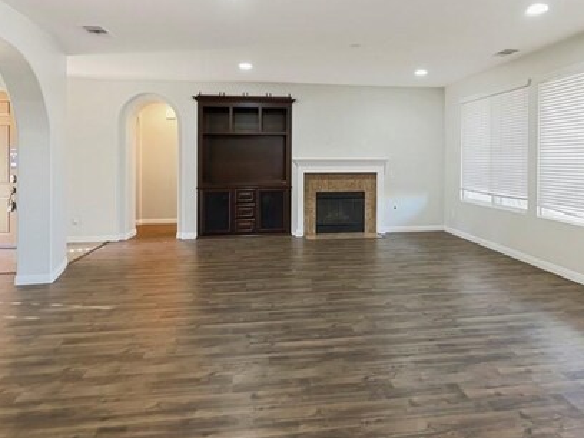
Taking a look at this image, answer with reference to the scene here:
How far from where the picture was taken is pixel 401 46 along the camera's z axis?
5.57m

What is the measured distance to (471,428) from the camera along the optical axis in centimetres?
225

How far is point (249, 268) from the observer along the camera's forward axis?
596cm

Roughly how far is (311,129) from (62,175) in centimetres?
427

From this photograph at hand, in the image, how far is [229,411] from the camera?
2.51 metres

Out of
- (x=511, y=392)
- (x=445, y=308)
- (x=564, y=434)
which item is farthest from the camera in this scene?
(x=445, y=308)

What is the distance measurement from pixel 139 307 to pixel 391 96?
6188 millimetres

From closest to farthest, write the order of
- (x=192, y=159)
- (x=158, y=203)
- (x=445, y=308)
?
(x=445, y=308), (x=192, y=159), (x=158, y=203)

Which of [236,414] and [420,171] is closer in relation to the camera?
[236,414]

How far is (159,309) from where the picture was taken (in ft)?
14.2

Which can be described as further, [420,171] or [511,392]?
[420,171]

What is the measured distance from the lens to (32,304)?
4530 mm

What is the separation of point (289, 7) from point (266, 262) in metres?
3.18

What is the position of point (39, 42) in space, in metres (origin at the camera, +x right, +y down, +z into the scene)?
(-2.51, -1.76, 5.04)

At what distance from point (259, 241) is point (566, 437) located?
6.18 m

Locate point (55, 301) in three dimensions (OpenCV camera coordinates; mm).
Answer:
(-2162, 757, 4617)

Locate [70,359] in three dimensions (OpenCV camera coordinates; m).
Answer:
(-1.42, 0.91, 3.23)

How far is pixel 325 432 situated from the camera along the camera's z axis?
2.27m

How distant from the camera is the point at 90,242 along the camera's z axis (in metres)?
8.02

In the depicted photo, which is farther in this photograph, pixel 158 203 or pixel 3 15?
pixel 158 203

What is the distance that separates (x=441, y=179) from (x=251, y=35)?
5.16m

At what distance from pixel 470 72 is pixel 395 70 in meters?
1.15

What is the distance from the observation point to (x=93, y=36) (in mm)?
5337
